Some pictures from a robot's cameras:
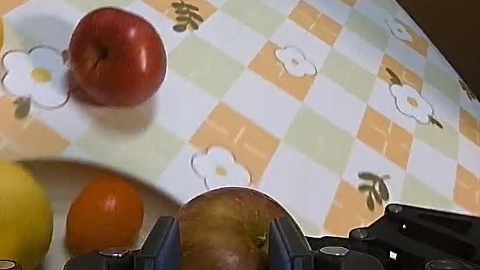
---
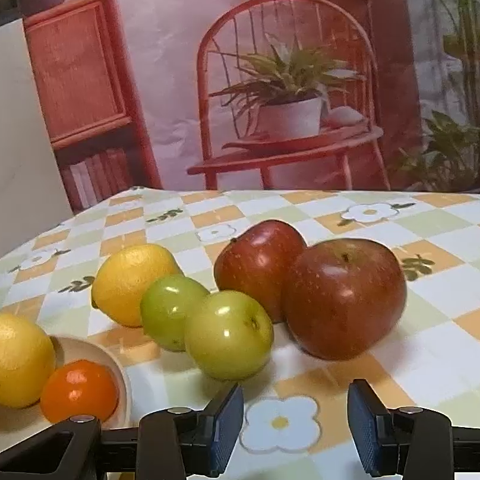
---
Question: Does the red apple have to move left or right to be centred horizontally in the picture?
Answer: left

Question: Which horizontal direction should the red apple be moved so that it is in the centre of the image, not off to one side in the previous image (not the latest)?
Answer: right

